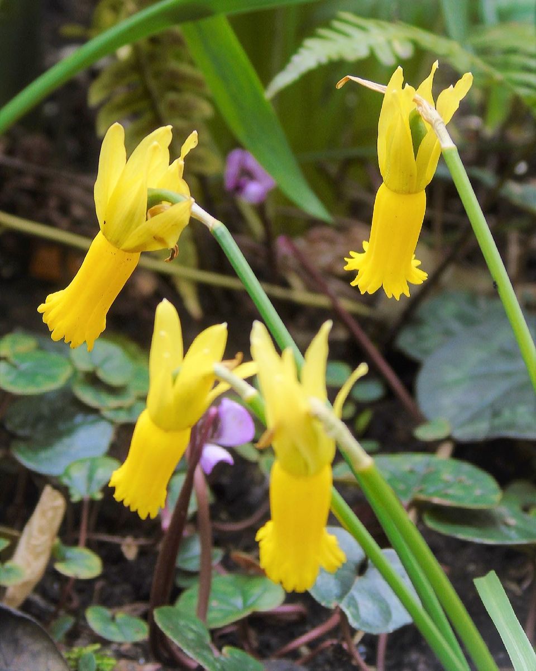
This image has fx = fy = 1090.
what is distance of the green flower stem at 249,281 to the camera
Answer:
0.147 m
What width must the gripper clear to close on the green strap leaf at 248,107?
Answer:
0.010 m
What's the camera's distance to the green strap leaf at 248,107?
Answer:
0.239 m
Distance of the mottled green leaf at 432,480 from the lens?
Answer:
0.214 m
